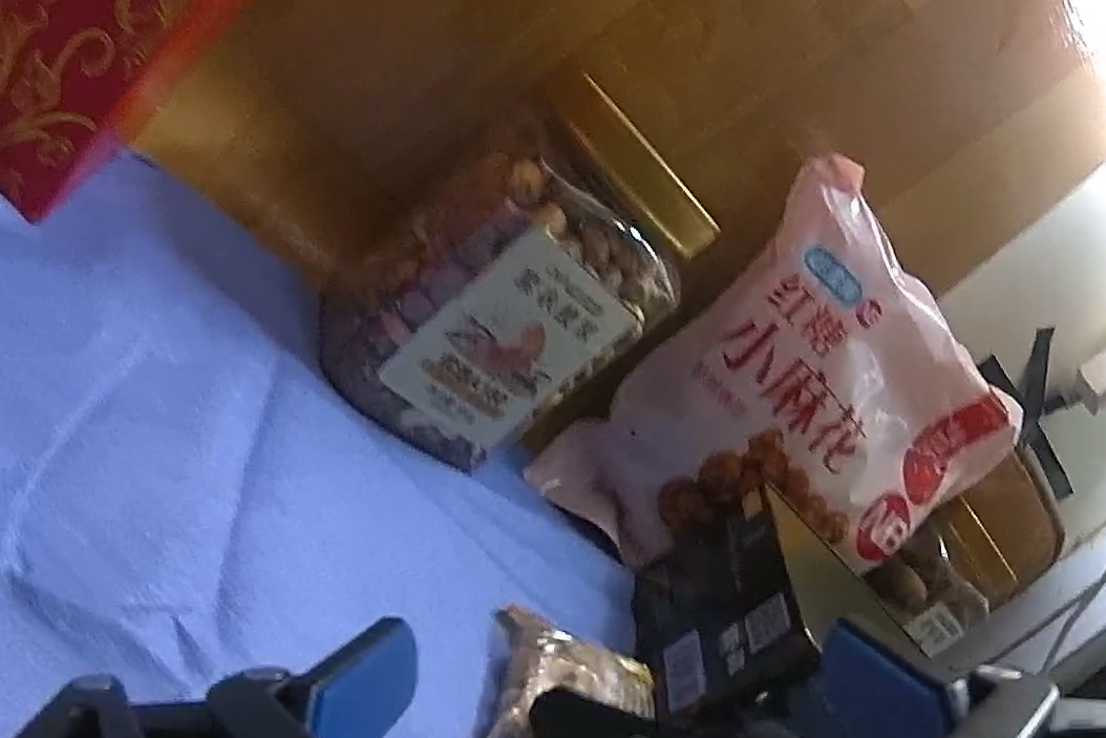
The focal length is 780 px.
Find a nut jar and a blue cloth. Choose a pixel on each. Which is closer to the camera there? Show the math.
Nut jar: at (546, 249), depth ≈ 27.5 cm
Blue cloth: at (62, 448), depth ≈ 14.9 cm
Compare the depths: 14.9 < 27.5
Answer: blue cloth
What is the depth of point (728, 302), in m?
0.383
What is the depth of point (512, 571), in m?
0.306
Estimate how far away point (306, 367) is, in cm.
27.4
